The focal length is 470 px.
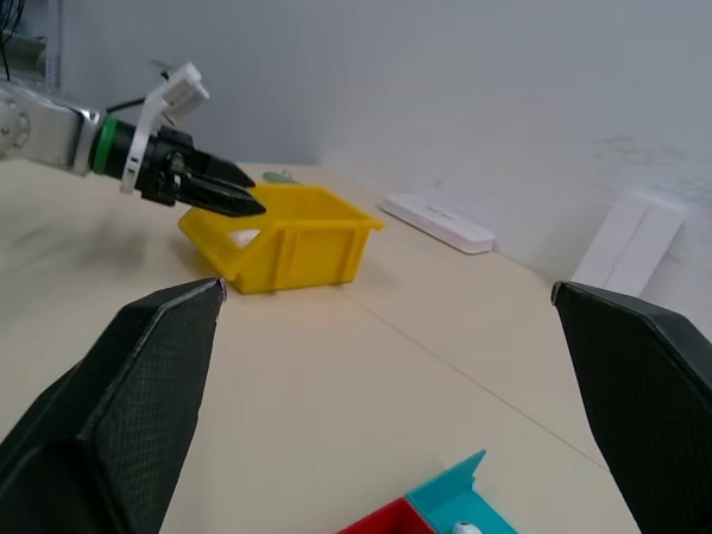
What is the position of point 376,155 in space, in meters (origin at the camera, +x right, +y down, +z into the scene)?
(0.039, -0.211, 0.887)

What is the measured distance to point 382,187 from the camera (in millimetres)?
894

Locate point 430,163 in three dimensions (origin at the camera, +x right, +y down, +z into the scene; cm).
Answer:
(13.3, -18.4, 83.2)

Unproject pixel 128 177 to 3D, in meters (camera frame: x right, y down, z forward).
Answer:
(-0.183, -0.072, 0.375)

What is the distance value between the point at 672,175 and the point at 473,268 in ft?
0.958

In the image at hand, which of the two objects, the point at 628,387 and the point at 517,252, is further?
the point at 517,252

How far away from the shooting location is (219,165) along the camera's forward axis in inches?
16.29

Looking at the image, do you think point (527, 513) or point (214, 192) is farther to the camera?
point (214, 192)

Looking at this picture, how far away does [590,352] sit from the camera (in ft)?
0.279

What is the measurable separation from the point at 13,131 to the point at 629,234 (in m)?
0.706

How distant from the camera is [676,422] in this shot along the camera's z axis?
0.208 ft

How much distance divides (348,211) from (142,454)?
0.457 m

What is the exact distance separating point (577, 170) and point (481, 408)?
0.467 metres

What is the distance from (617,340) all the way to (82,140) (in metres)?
0.399

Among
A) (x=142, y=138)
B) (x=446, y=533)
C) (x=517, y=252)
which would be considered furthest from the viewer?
(x=517, y=252)

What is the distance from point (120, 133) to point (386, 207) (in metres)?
0.516

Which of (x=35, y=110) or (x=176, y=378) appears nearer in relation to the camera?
(x=176, y=378)

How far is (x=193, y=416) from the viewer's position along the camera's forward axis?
0.083 m

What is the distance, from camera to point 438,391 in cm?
39.0

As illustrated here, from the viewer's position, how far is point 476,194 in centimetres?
79.5

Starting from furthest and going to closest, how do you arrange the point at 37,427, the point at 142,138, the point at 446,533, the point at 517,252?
the point at 517,252
the point at 142,138
the point at 446,533
the point at 37,427

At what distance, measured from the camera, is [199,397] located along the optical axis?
0.288 feet

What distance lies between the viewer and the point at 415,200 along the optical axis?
2.798ft
